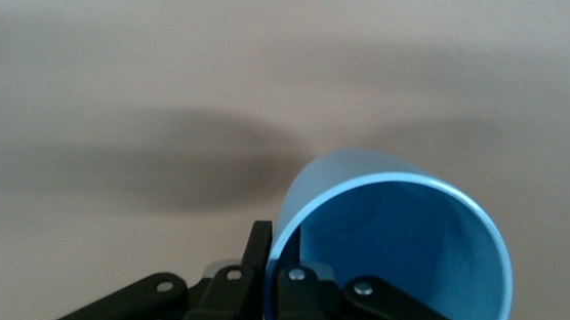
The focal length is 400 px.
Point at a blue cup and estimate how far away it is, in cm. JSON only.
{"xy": [373, 215], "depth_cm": 23.0}
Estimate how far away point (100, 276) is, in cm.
29.4
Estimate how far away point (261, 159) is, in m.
0.285
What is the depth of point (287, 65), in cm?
27.0
